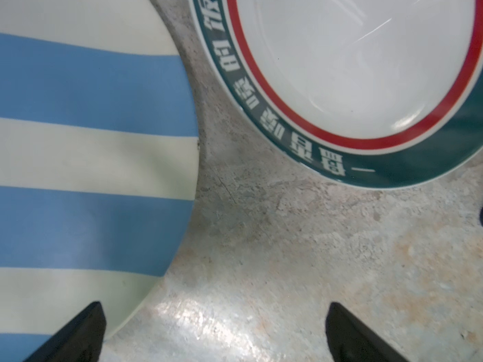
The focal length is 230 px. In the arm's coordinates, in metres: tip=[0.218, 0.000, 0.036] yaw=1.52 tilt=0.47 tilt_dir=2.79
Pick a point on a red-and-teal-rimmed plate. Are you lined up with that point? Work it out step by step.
Red-and-teal-rimmed plate: at (373, 68)
Going straight down, the gripper lands at: (204, 278)
Offset right in the image: about 0.097 m
Offset up in the image: about 0.109 m
Image right, in the arm's axes = (cos(yaw), sin(yaw)) = (cos(1.52), sin(1.52)) = (0.051, 0.999)
Image up, in the arm's axes = (-sin(yaw), cos(yaw)) = (-0.999, 0.051)
Move = offset right * image right + offset up * image up = 0.097 * (0.051, 0.999) + 0.109 * (-0.999, 0.051) = (-0.104, 0.102) m
Goal = tip + move = (0.218, 0.000) + (-0.104, 0.102) = (0.114, 0.102) m
Distance to move = sqrt((-0.104)^2 + 0.102^2) = 0.146 m
Lined up (within 0.02 m)? 0.146 >= 0.02, so no
